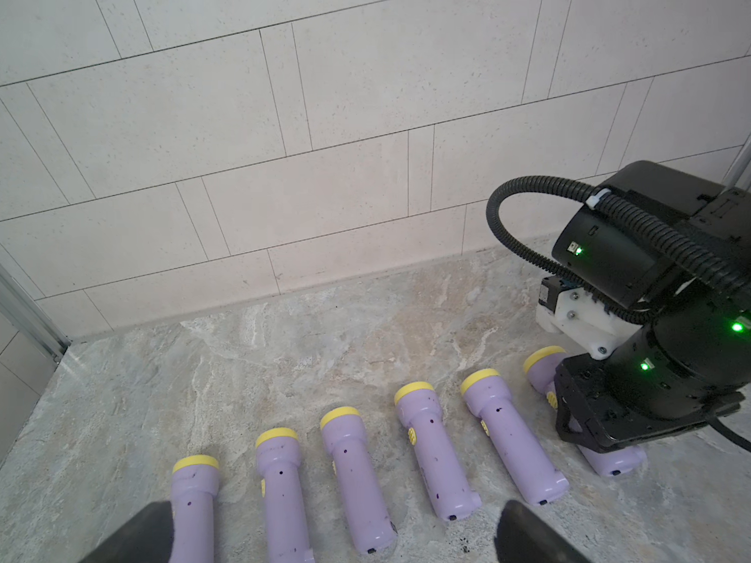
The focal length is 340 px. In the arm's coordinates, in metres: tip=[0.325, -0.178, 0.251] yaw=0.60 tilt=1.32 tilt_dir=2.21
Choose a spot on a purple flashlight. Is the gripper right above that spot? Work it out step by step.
Purple flashlight: pixel (455, 502)
Spot straight below the gripper: below the picture
Offset right in the picture ~ 0.074 m
Offset up in the picture ~ 0.082 m
Picture right, in the arm's axes = (cos(yaw), sin(yaw)) = (cos(0.60), sin(0.60)) = (0.825, 0.565)
Picture up, in the arm's axes = (-sin(yaw), cos(yaw)) = (-0.565, 0.825)
Move = offset right * picture right + offset up * picture up = 0.074 * (0.825, 0.565) + 0.082 * (-0.565, 0.825) = (0.015, 0.109) m
Goal = tip + move = (0.325, -0.178) + (0.015, 0.109) = (0.340, -0.069) m
Distance to move = sqrt(0.015**2 + 0.109**2) = 0.110 m
Lined up (within 0.02 m)? 0.110 >= 0.02, so no
